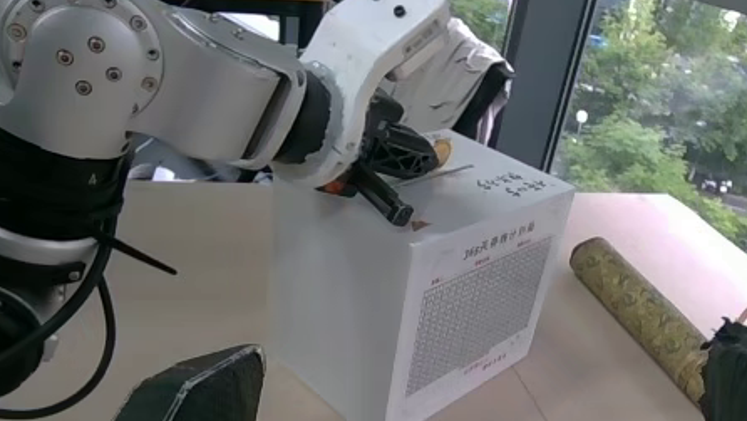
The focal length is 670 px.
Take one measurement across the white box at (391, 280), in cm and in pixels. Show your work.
Actual size ≈ 19.0 cm
Endpoints: (275, 245), (535, 325)
Size in the image = √((535 - 275)² + (325 - 245)²) = 272 px
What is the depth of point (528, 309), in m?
0.46
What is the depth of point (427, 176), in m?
0.42
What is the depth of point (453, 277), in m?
0.37
